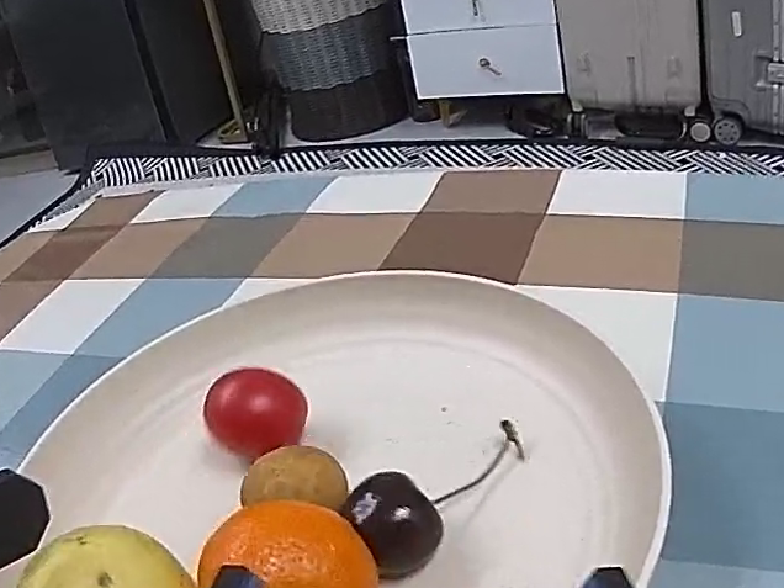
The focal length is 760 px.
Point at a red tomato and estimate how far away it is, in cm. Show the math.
Pixel: (252, 408)
Edges: (208, 429), (302, 392)
Size in pixels = sqrt((302 - 208)^2 + (429 - 392)^2) = 101 px
Physical size: about 3.1 cm
Depth = focal length * physical size / size in pixels = 760 * 3.1 / 101 = 23.3 cm
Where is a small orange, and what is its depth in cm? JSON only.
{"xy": [313, 563], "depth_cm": 16.1}
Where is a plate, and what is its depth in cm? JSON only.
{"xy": [409, 369], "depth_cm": 26.0}
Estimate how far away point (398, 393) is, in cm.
25.3
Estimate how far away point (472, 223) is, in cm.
35.1
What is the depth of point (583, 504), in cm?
20.1
